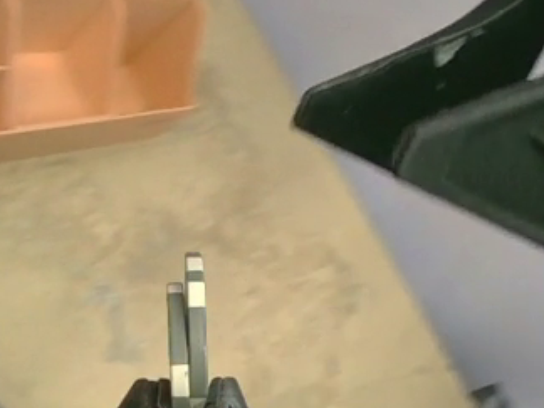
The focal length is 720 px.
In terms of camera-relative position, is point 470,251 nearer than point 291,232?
No

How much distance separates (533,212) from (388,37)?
53.7 cm

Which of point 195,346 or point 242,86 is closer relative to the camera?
point 195,346

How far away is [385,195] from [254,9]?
0.763ft

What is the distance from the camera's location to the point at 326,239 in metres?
0.670

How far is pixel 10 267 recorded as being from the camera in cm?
41.5

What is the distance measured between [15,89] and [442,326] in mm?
513

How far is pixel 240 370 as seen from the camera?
515mm

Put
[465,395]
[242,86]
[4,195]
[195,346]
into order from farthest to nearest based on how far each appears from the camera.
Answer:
[465,395]
[242,86]
[4,195]
[195,346]

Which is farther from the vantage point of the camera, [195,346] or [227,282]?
[227,282]

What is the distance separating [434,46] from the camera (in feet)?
0.753

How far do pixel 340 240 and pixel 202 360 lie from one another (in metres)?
0.561

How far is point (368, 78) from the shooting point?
0.222m

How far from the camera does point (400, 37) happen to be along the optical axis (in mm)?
693

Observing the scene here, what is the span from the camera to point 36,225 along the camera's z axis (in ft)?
1.451

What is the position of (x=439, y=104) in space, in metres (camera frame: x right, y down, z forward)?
(0.052, -0.031, 0.235)

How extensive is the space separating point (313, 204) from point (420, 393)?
0.670ft

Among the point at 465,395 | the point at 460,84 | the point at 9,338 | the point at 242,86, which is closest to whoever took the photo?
the point at 460,84

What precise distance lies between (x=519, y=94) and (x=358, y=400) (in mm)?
463

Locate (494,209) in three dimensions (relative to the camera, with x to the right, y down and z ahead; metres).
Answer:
(0.054, 0.002, 0.181)

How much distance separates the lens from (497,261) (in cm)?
71.0

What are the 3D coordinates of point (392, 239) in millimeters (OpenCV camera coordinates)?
(122, 38, 753)

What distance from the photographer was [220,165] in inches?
23.80
